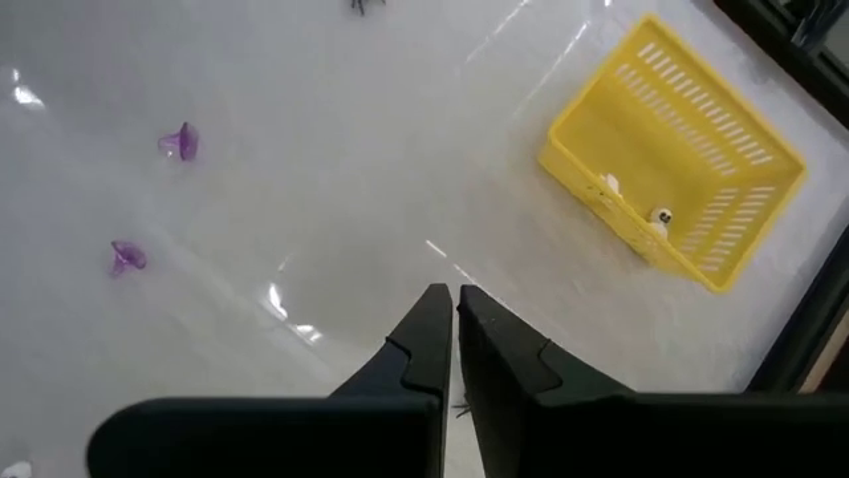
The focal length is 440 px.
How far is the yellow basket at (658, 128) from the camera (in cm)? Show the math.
Actual size ≈ 15.6 cm
Edges: (589, 83), (761, 238)
Size in pixels = √((761 − 589)² + (238 − 83)²) = 232 px
Depth = focal length × actual size / size in pixels = 440 × 15.6 / 232 = 29.6 cm
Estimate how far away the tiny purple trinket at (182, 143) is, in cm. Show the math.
Actual size ≈ 2.3 cm
Edges: (166, 155), (197, 134)
Size in pixels = √((197 − 166)² + (155 − 134)²) = 37 px
Depth = focal length × actual size / size in pixels = 440 × 2.3 / 37 = 27.4 cm
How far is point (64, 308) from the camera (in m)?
0.263
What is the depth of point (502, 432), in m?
0.073
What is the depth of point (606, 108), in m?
0.325
